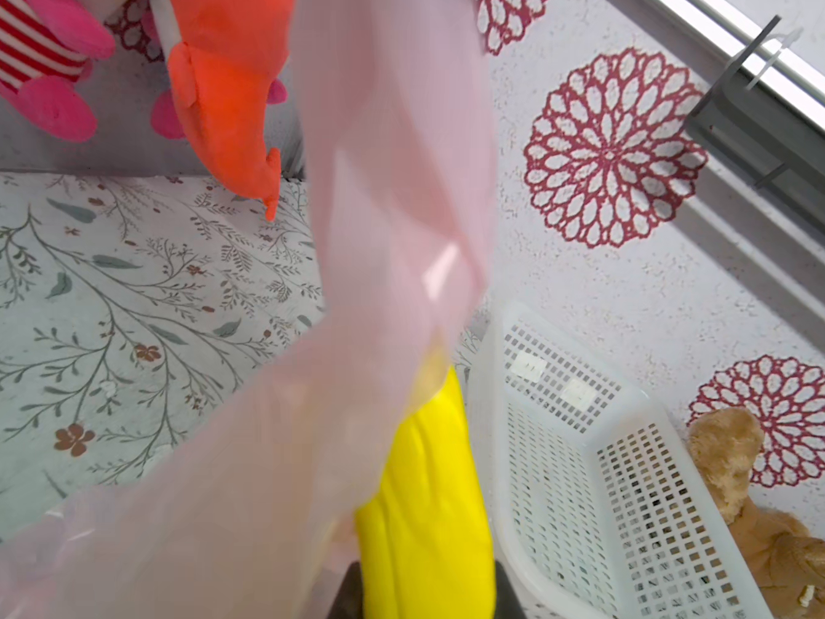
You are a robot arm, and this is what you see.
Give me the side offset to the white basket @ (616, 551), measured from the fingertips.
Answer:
20.1 centimetres to the right
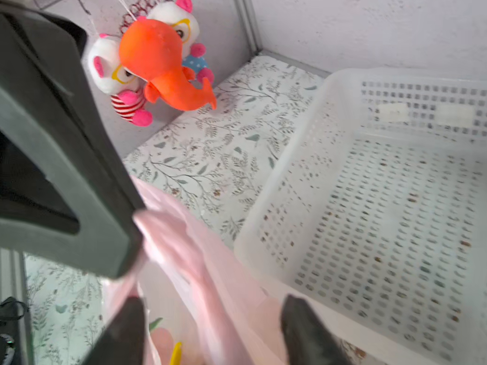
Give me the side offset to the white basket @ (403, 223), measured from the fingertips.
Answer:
25.0 centimetres to the right
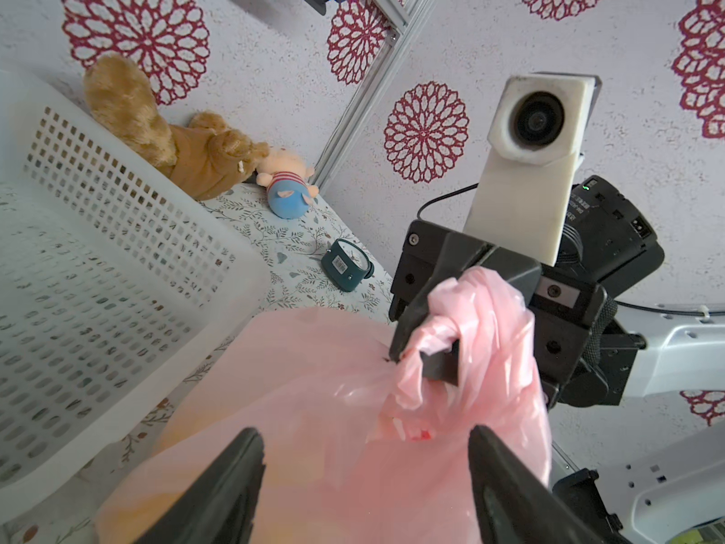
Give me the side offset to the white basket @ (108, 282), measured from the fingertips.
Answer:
28.2 centimetres to the left
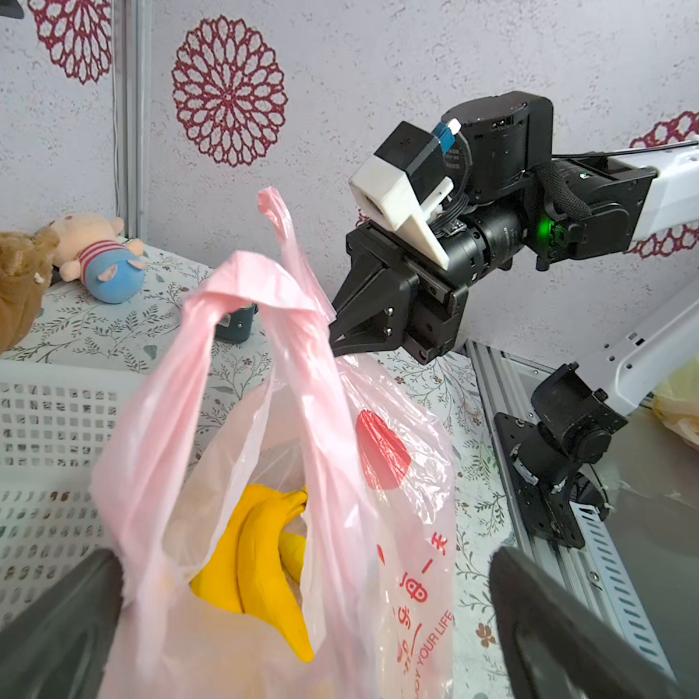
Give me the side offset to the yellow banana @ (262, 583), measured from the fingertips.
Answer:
3.6 centimetres to the left
